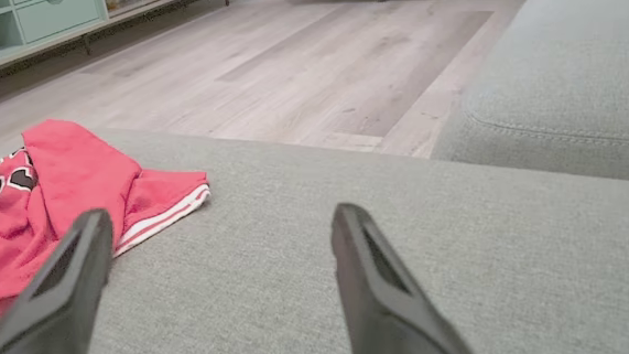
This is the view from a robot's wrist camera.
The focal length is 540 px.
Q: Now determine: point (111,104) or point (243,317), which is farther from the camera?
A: point (111,104)
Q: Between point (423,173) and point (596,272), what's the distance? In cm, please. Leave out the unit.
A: 14.3
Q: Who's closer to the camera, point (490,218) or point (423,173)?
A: point (490,218)
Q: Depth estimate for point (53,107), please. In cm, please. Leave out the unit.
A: 180.4
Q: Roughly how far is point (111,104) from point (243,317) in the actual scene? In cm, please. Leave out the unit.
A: 165.8
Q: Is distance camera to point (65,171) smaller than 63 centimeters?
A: yes
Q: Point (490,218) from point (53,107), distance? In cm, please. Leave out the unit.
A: 181.1
